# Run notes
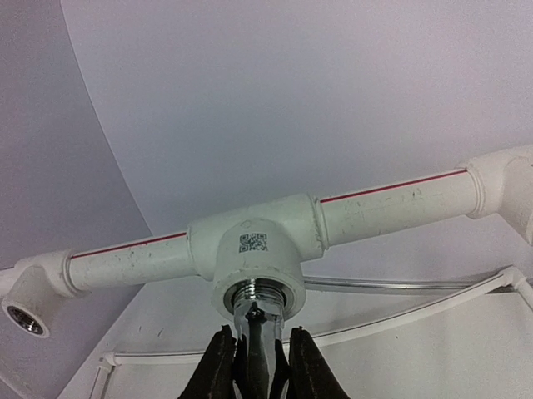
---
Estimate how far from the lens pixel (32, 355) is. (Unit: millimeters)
Approximately 420 millimeters.

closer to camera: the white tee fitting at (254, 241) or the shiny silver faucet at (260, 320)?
The shiny silver faucet.

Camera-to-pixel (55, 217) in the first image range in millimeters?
Approximately 522 millimeters.

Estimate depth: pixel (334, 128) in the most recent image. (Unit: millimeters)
Approximately 433 millimeters.

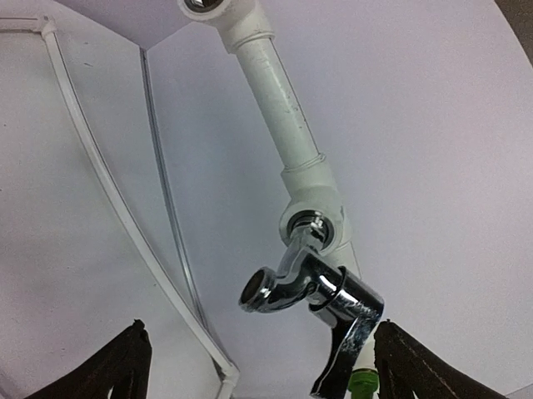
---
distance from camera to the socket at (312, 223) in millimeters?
Approximately 157 millimeters.

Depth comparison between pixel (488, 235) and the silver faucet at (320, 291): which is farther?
Pixel (488, 235).

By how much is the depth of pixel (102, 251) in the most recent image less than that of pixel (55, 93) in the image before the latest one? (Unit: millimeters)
68 millimeters.

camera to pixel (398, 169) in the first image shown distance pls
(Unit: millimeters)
Approximately 431 millimeters.

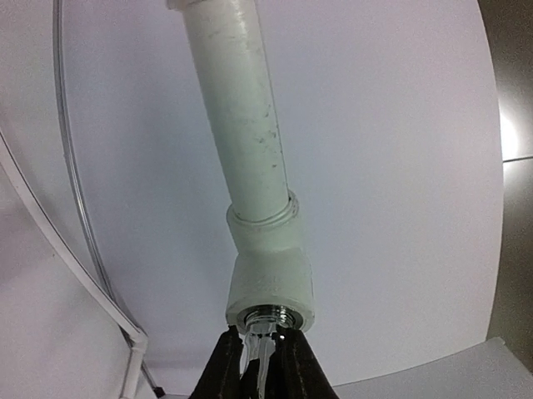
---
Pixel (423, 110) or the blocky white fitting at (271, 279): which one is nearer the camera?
The blocky white fitting at (271, 279).

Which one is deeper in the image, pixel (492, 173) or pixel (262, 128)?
Pixel (492, 173).

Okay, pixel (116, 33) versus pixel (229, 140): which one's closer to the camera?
Pixel (229, 140).

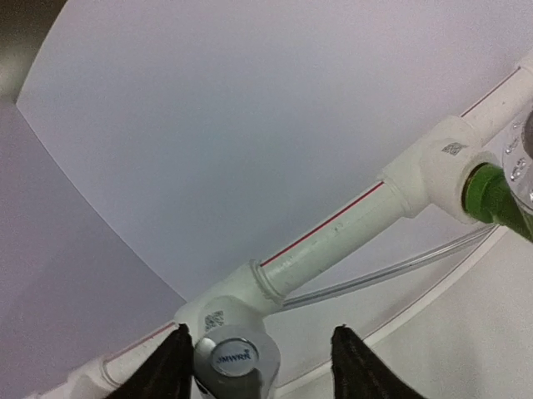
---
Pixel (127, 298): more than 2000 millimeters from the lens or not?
No.

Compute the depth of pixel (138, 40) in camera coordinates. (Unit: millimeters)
Approximately 450 millimeters.

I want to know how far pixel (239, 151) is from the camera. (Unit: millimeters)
Approximately 537 millimeters.

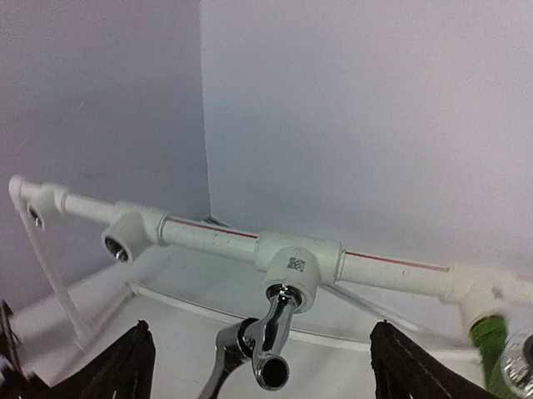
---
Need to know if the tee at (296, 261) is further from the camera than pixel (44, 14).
No.

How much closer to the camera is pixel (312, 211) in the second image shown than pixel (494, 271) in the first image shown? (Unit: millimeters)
284 millimeters.

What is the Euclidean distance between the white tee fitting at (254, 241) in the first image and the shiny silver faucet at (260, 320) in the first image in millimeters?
Approximately 33 millimeters.

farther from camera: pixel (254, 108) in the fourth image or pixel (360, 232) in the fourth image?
Pixel (254, 108) in the fourth image.

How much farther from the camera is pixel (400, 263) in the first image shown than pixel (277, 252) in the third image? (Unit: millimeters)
407 millimeters.

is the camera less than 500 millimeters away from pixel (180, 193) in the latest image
No.

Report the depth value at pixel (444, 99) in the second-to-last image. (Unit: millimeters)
Approximately 391 millimeters.

